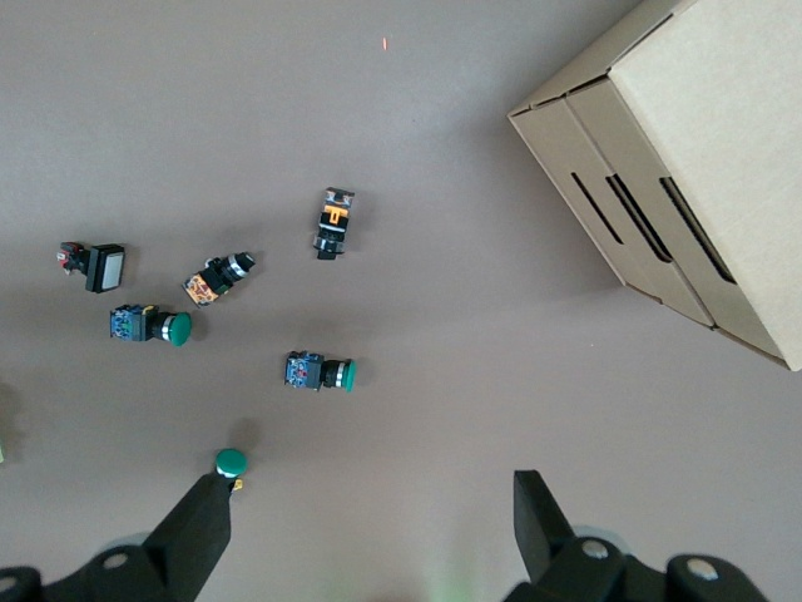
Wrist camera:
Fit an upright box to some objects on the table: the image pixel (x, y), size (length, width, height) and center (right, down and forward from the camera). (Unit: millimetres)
small robot toy: [102, 265], [65, 50, 33], [-340, -43, 528] mm
small robot toy: [328, 241], [77, 32, 35], [-73, -82, 524] mm
small robot toy: [218, 276], [77, 37, 28], [-200, -30, 538] mm
small robot toy: [128, 322], [84, 39, 33], [-281, 24, 549] mm
small robot toy: [303, 369], [79, 38, 29], [-93, 81, 572] mm

